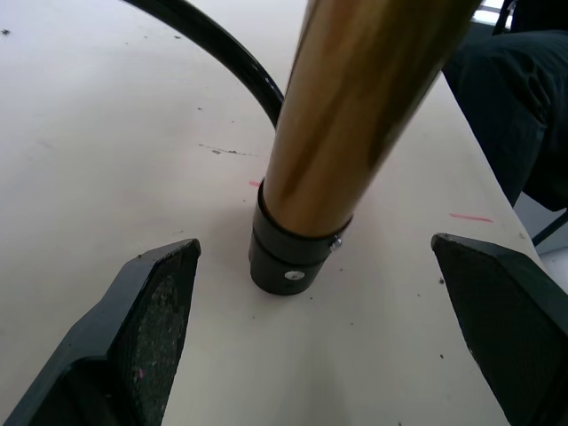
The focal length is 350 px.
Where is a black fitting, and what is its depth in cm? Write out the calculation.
Position in the image: (287, 259)
Opposite edges: (253, 231), (323, 263)
Size in the image = sqrt((323 - 253)**2 + (263 - 231)**2) = 77 px
Real size ~ 2.4 cm
Depth = focal length * real size / size in the image = 350 * 2.4 / 77 = 10.9 cm
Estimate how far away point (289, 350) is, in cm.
10.8
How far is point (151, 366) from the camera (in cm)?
6.7
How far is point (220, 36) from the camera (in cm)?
9.6
